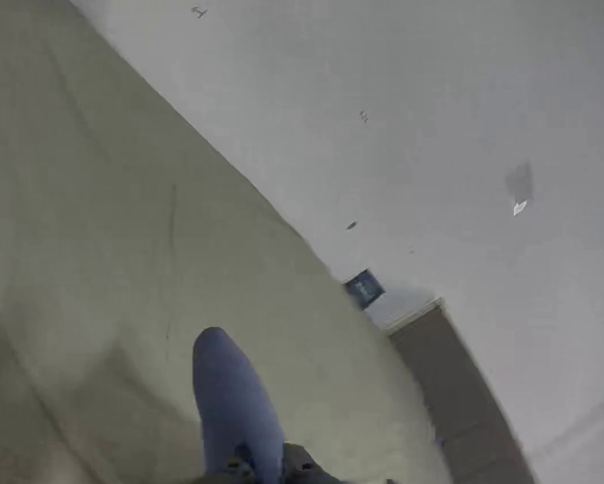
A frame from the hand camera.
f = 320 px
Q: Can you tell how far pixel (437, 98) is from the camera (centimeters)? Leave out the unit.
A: 110.5
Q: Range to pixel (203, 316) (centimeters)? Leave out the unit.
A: 40.0
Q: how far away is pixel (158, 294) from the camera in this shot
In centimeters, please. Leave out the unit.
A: 35.2
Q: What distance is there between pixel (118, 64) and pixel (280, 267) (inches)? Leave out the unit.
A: 30.3
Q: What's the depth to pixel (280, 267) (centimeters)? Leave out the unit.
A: 80.4
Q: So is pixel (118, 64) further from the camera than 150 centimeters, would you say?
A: no
